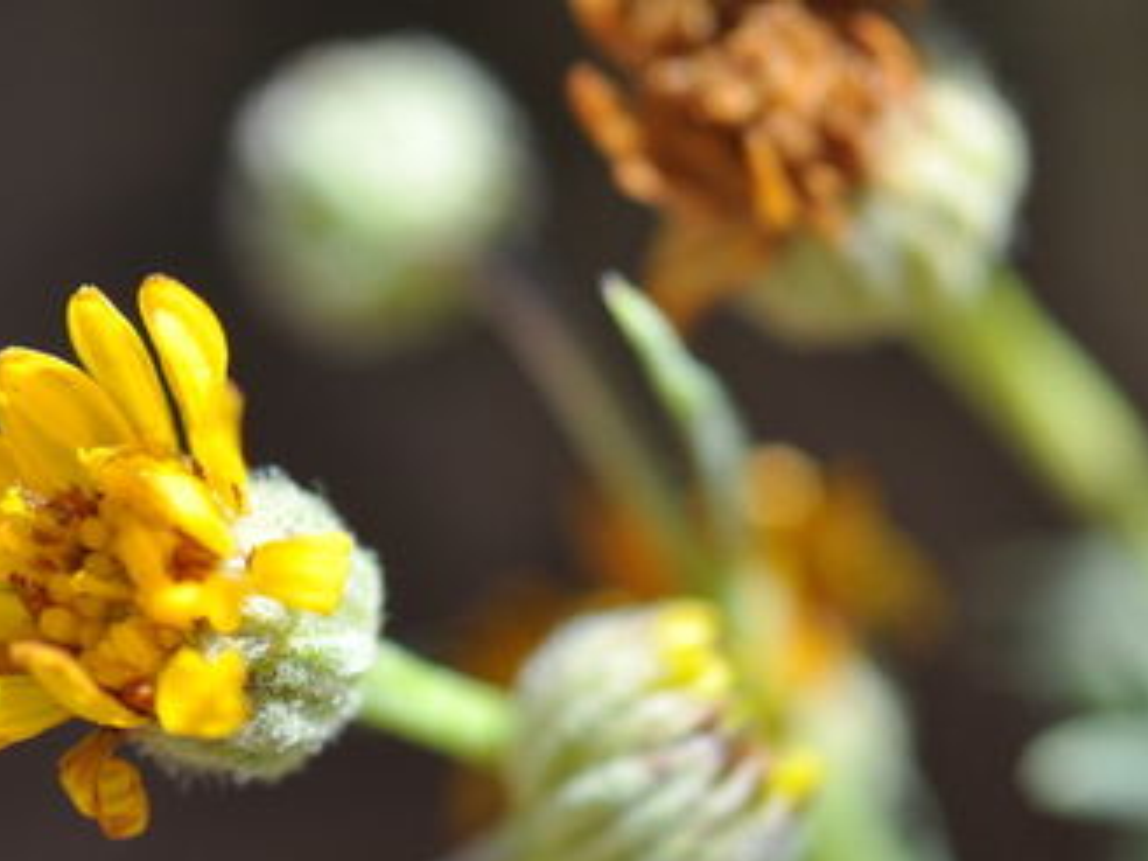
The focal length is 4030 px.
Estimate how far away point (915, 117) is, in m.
0.138
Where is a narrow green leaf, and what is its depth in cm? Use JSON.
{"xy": [687, 407], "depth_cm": 13.0}
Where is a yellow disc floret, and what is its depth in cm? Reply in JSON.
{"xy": [99, 544], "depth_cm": 12.2}
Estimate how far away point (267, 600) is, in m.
0.120
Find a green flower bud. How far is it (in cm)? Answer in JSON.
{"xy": [376, 187], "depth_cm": 15.8}
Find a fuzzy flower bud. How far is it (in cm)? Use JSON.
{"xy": [649, 768], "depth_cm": 12.7}
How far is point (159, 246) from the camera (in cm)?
20.8
